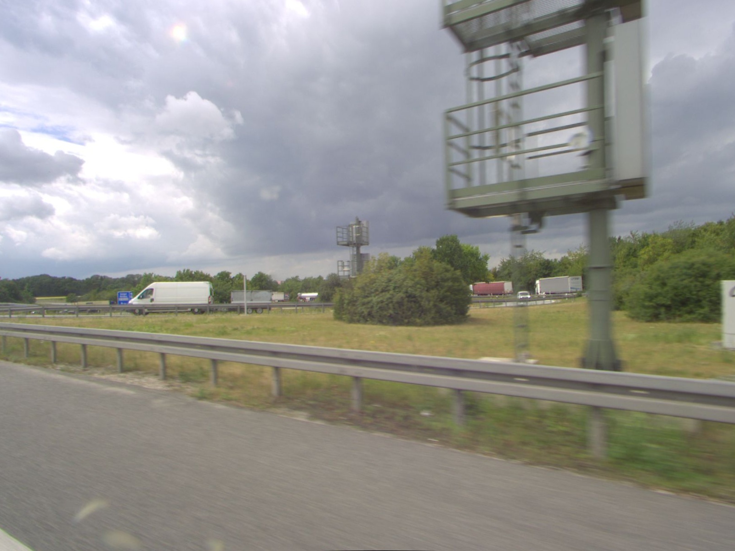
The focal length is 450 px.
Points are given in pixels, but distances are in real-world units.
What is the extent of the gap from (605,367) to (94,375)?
25.9ft

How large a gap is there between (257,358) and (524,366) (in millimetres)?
3871

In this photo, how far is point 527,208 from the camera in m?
5.98

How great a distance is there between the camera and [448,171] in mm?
5841

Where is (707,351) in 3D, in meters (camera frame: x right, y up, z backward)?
(8.88, -1.90, -11.52)

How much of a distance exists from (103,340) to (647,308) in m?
22.4

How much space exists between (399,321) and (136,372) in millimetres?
13786

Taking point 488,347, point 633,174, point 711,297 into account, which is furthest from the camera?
point 711,297

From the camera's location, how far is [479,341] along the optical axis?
44.1 feet

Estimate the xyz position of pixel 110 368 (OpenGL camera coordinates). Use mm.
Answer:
(-4881, -1715, -8688)

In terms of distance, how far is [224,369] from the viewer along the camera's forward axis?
321 inches

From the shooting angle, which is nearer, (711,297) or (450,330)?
(450,330)

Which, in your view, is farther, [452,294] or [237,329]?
[452,294]

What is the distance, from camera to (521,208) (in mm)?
6005

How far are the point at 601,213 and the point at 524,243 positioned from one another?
4.61 ft

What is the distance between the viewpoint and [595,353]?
5406 mm

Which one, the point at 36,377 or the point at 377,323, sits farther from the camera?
the point at 377,323

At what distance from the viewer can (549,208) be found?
581cm

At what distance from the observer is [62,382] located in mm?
7333

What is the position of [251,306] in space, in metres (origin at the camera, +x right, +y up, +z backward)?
(-9.04, -2.41, -35.68)

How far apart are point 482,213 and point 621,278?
133ft

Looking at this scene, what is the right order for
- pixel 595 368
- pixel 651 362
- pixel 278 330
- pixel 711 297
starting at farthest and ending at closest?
pixel 711 297, pixel 278 330, pixel 651 362, pixel 595 368

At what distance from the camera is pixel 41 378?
769 cm
